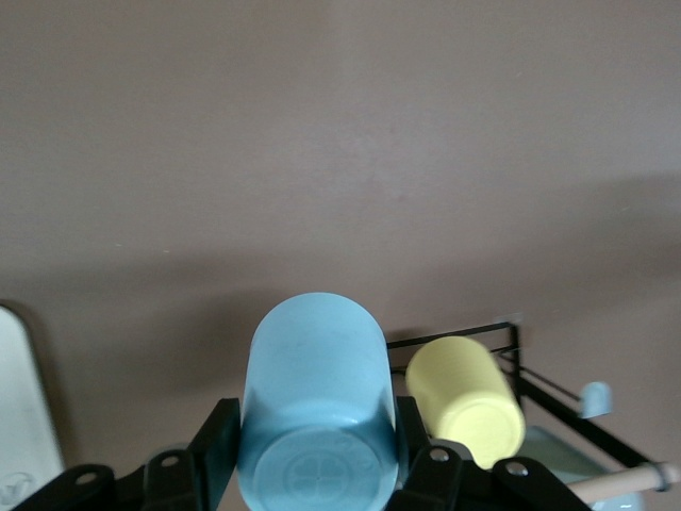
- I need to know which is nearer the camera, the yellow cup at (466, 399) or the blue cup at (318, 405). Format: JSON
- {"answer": "blue cup"}
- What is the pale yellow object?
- It is a yellow cup.
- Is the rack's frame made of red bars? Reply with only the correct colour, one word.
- Black
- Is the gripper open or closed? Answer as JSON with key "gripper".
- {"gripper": "open"}
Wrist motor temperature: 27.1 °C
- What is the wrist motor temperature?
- 27.1 °C
